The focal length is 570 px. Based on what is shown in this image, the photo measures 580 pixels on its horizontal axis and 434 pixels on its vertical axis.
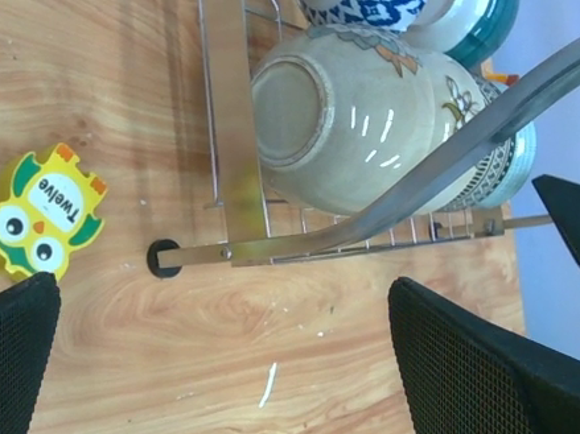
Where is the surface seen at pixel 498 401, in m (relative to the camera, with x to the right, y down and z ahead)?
(0.032, 0.029, 0.093)

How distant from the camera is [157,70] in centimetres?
35.5

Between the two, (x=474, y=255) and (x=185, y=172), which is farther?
(x=474, y=255)

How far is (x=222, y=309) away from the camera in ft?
1.230

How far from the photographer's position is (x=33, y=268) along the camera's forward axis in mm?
256

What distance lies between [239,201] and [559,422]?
24.4 centimetres

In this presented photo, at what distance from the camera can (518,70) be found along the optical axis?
886 millimetres

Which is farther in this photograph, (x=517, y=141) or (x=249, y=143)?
(x=517, y=141)

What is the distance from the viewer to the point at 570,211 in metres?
0.443

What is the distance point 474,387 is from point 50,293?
97 mm

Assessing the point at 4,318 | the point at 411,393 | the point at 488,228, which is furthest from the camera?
the point at 488,228

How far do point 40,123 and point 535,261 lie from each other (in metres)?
0.759

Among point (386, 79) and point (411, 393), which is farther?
point (386, 79)

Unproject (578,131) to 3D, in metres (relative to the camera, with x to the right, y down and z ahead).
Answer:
(0.396, -0.120, 0.839)

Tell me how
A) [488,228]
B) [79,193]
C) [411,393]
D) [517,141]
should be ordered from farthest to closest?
[488,228], [517,141], [79,193], [411,393]

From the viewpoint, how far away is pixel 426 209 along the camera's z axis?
378 mm

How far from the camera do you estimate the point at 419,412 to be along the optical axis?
0.127 meters

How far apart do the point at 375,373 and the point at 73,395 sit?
11.76 inches

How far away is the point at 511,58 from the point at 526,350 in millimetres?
883

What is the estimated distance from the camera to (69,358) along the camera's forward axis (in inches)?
11.18

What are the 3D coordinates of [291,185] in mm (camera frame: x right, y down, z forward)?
(-1, -17, 314)

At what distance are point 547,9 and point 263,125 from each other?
2.354 ft

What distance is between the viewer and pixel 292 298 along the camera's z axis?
17.09 inches
